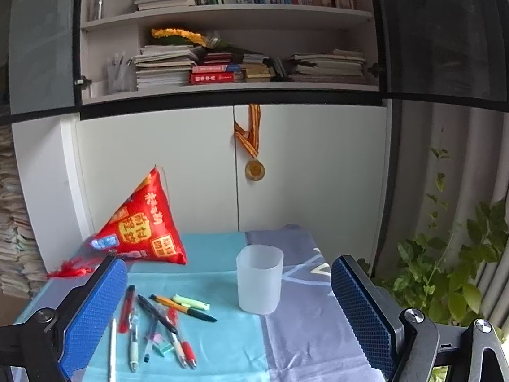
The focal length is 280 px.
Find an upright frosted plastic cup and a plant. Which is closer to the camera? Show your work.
Upright frosted plastic cup: pixel (260, 280), depth ≈ 38.2 cm
Plant: pixel (451, 270), depth ≈ 47.5 cm
Depths: 38.2 < 47.5
Answer: upright frosted plastic cup
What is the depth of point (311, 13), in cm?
76.6
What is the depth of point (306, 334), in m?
0.352
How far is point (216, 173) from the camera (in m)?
0.847
